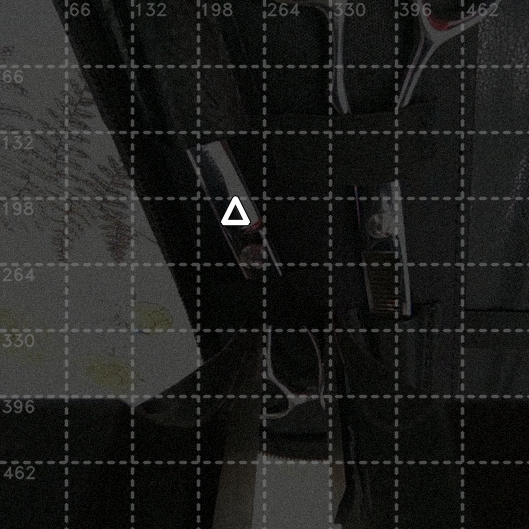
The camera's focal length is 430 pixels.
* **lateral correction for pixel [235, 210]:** 1.6 cm left
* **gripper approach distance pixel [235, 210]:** 0.7 cm
